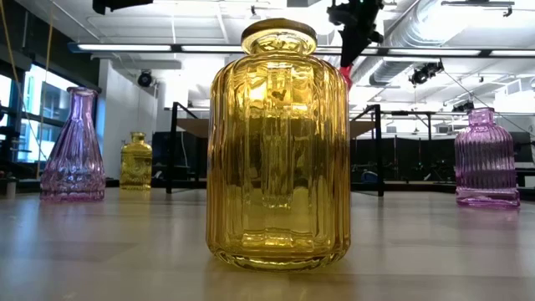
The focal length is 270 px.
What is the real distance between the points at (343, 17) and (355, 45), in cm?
8.4
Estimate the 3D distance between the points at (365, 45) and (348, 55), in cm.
4.5
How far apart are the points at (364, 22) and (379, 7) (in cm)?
4.8
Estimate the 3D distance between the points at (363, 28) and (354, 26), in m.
0.059
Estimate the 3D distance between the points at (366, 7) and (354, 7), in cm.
3.1
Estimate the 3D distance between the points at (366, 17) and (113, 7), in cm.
50.8
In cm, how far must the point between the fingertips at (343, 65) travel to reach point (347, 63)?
0.9
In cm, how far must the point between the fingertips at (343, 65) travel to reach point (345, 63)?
1.0
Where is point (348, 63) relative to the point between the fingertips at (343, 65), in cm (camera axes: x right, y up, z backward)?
0.8, 0.3, 0.8
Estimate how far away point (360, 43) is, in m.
0.612
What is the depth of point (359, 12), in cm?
59.0
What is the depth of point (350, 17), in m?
0.539
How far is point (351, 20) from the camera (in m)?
0.541
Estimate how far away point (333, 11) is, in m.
0.562
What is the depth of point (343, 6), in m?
0.615
